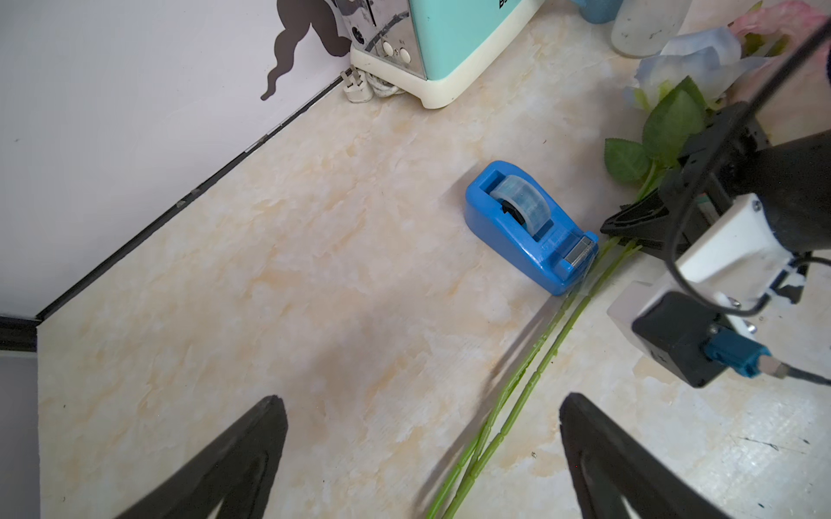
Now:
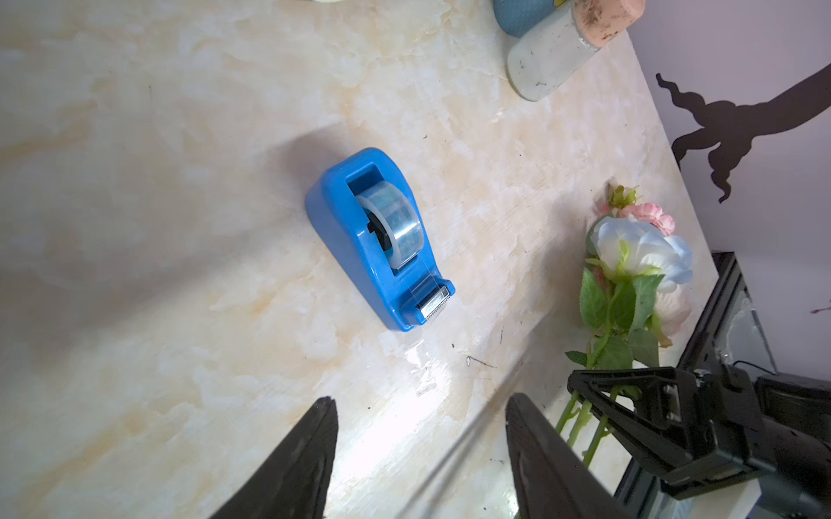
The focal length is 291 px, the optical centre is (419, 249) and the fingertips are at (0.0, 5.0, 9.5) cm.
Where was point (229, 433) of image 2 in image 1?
[450, 373]
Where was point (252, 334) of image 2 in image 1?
[451, 309]
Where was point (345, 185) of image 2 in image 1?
[480, 190]
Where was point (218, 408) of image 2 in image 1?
[441, 356]
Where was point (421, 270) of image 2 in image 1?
[562, 232]
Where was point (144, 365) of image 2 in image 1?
[401, 330]
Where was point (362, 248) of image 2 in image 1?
[504, 228]
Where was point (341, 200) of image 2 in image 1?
[479, 201]
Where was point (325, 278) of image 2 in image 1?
[490, 265]
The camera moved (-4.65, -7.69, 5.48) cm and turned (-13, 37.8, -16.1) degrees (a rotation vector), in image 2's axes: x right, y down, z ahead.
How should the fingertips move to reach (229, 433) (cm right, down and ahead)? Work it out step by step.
Match in image 1: (450, 373)
Lens distortion: small
Corrected for the turn = (450, 373) rotated by (13, -37.8, 16.1) degrees = (213, 290)
Shift in y = 290 - 433 = -143 px
Pixels from centre = 290 - 249 = 41 px
Depth = (focal length * move down - pixels from centre * move ahead) / shift = (291 * (-7.69) - 41 * 5.48) / (-143) = (-2237.79 - 224.68) / (-143) = -2462.47 / (-143) = 17.2 cm
Right of the camera ~ -11.3 cm
Down from the camera ~ 10.2 cm
From the fingertips = (right, down, depth) - fingertips = (-11.3, 10.2, 17.2) - (0.0, 5.0, 9.5) = (-11.3, 5.2, 7.7) cm
Between the fingers? no
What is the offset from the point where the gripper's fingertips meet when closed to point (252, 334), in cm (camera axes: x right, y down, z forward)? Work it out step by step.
Match in image 1: (451, 309)
Lens distortion: small
Corrected for the turn = (451, 309) rotated by (13, -37.8, 16.1) degrees = (232, 222)
Shift in y = 222 - 334 = -112 px
Pixels from centre = 222 - 249 = -27 px
Depth = (focal length * move down - pixels from centre * move ahead) / shift = (291 * (-7.69) - (-27) * 5.48) / (-112) = (-2237.79 - (-147.96)) / (-112) = -2089.83 / (-112) = 18.7 cm
Right of the camera ~ -10.7 cm
Down from the camera ~ 5.2 cm
From the fingertips = (right, down, depth) - fingertips = (-10.7, 5.2, 18.7) - (0.0, 5.0, 9.5) = (-10.7, 0.2, 9.2) cm
Between the fingers? no
